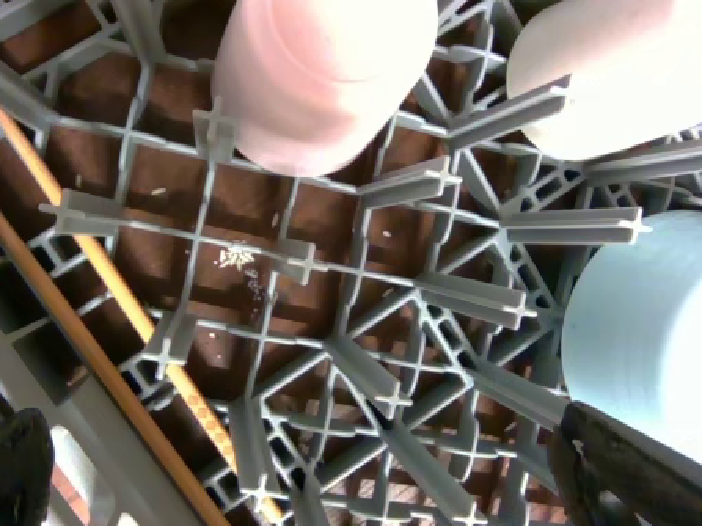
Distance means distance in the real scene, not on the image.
Going straight from the point at [300, 476] to the point at [121, 485] covers 9.4 cm.
The distance between the lens and the point at [426, 190] is 18.1 cm.
The point at [592, 84] sits 18.5 cm from the camera.
Between the point at [300, 476] and the point at [121, 485], the more distant from the lens is the point at [300, 476].
